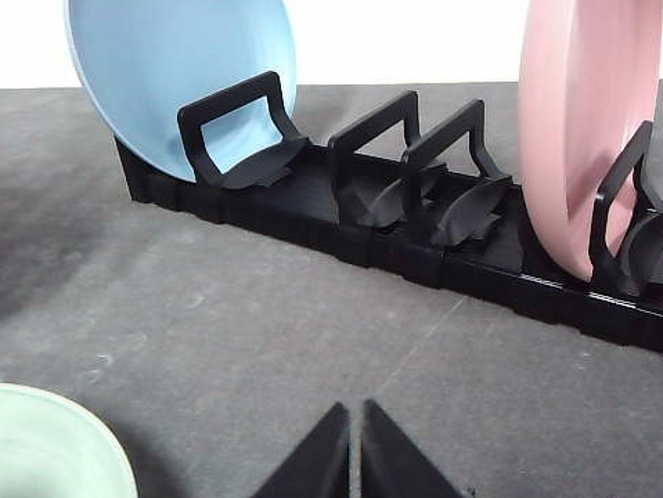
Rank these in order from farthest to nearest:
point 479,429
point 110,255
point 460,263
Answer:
1. point 110,255
2. point 460,263
3. point 479,429

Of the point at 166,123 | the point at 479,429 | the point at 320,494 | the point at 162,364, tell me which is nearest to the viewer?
the point at 320,494

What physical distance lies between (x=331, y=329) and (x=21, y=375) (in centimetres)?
16.0

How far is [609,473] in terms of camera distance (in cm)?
24.5

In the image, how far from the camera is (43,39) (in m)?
0.764

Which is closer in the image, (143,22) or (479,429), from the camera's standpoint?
(479,429)

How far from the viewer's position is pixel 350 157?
0.381m

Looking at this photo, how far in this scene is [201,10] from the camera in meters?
0.487

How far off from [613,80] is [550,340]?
0.567ft

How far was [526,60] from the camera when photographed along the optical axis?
0.257 m

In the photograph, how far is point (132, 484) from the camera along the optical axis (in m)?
0.225

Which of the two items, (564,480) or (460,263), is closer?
(564,480)

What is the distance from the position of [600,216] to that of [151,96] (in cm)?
31.2

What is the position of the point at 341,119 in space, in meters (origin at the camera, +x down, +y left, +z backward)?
(-0.126, -0.010, -0.618)

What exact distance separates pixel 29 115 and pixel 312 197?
398 mm

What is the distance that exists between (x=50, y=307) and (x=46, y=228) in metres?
0.107

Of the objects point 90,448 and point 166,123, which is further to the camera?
point 166,123

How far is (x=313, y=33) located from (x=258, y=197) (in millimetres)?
308

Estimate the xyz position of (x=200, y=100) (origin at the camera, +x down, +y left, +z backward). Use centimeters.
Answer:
(-11.1, 9.8, -47.9)

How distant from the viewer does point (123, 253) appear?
42.4cm

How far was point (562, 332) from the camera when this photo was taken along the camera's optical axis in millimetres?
322

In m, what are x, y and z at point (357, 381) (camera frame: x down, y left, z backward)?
(0.064, -0.013, -0.302)

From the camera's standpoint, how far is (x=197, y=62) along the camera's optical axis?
485 millimetres
